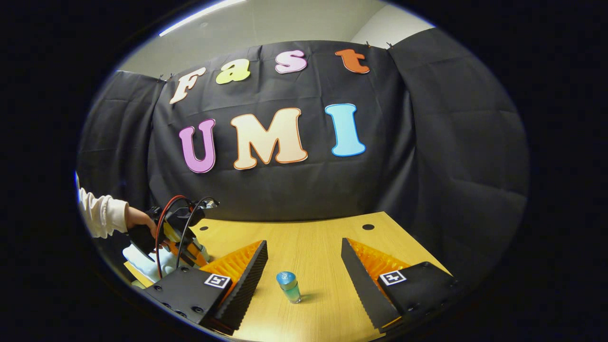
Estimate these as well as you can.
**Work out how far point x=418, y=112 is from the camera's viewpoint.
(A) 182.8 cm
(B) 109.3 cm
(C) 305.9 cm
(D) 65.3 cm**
D

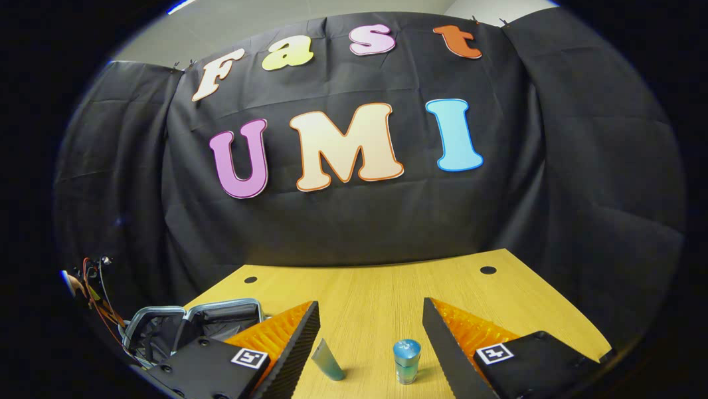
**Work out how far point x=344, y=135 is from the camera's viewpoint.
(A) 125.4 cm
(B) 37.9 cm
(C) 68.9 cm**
C

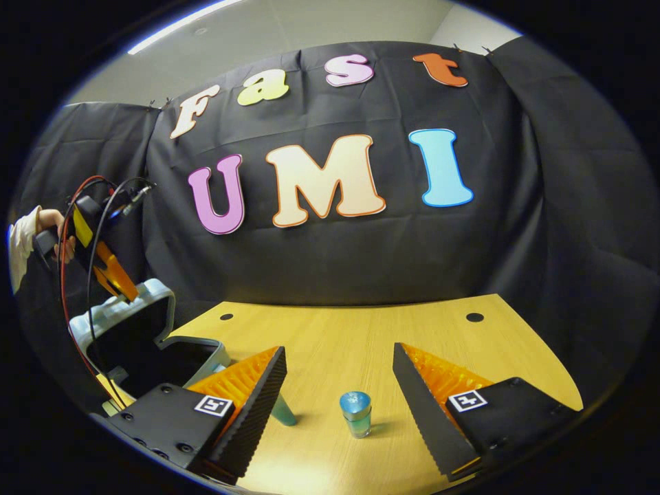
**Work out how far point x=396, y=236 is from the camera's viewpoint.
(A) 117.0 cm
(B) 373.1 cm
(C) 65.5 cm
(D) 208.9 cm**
C

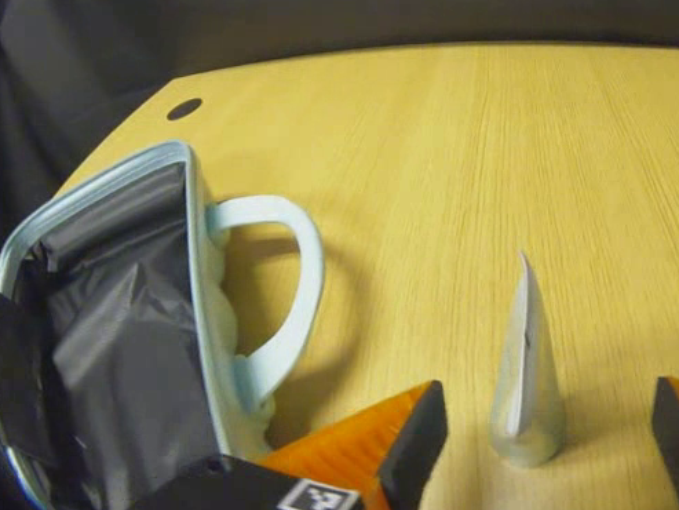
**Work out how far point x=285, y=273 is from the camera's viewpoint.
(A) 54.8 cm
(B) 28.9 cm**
B

